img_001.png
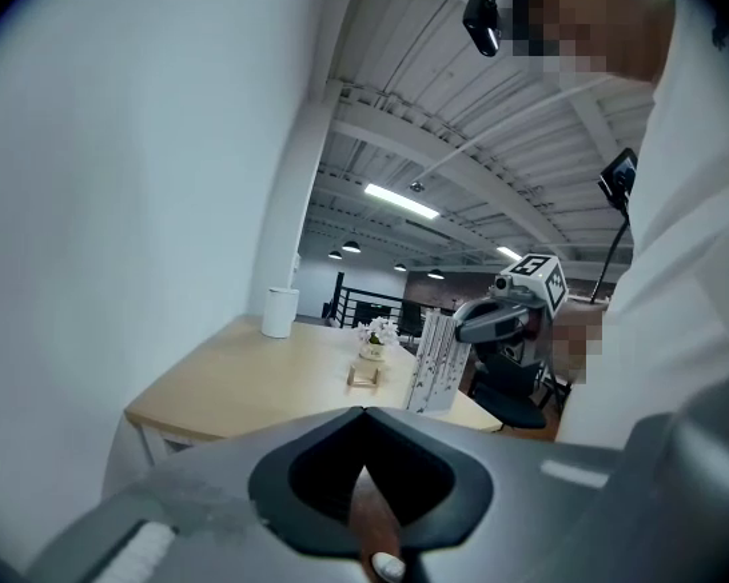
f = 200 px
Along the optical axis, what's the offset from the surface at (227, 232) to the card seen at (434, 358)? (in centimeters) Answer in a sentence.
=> My estimate is -49.3 centimetres.
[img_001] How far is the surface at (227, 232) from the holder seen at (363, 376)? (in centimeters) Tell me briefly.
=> Roughly 80.2 centimetres in a straight line.
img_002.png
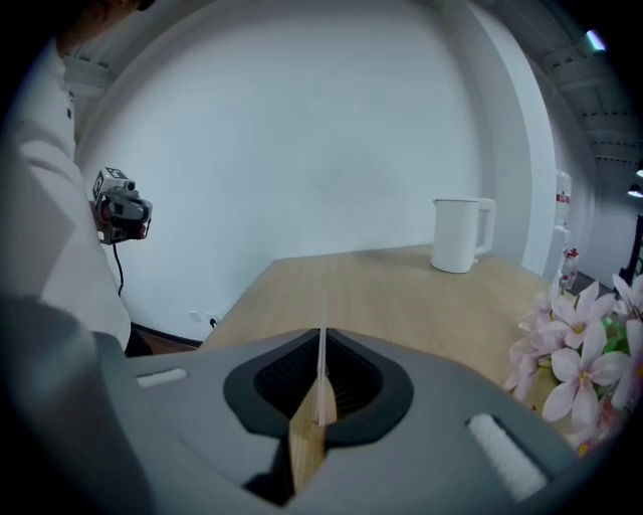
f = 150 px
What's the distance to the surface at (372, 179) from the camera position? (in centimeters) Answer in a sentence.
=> That's 59.9 centimetres.
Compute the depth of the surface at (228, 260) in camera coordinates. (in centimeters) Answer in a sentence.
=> The surface at (228, 260) sits about 73.2 centimetres away.
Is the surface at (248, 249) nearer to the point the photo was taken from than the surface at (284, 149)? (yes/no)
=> No.
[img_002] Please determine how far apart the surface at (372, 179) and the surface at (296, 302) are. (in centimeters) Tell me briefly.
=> roughly 57.4 centimetres
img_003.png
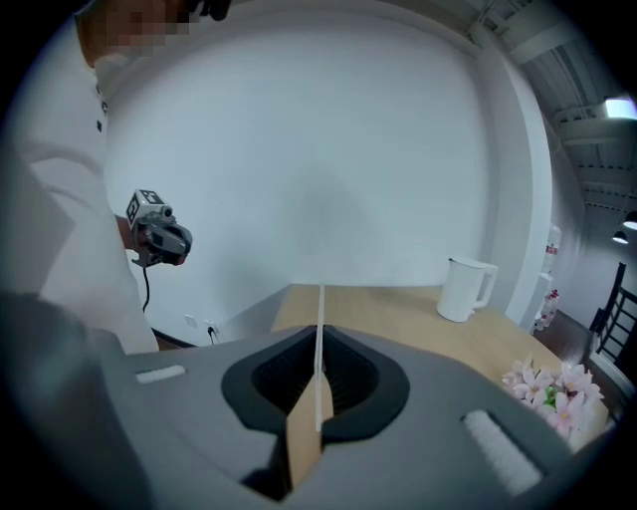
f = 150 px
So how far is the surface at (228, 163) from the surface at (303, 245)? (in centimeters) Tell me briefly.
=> About 53.4 centimetres, straight-line.
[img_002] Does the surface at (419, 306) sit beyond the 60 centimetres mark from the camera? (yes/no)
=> No.
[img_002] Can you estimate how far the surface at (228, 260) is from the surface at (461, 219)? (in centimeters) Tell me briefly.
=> About 99.0 centimetres.
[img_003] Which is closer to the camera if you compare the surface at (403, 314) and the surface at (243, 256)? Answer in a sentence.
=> The surface at (403, 314) is in front.
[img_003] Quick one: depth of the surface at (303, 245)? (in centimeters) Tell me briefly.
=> 67.9 centimetres or so.
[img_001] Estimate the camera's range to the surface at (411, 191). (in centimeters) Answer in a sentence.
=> It's 344.5 centimetres away.
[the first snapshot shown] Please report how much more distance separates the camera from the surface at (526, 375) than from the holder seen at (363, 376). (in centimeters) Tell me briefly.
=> Around 49.2 centimetres, I think.
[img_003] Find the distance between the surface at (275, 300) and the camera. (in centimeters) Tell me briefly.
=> Close to 75.2 centimetres.
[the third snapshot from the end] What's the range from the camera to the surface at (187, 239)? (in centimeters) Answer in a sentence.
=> The camera is 44.7 centimetres from the surface at (187, 239).
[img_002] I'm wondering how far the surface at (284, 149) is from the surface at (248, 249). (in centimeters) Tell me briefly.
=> roughly 49.7 centimetres
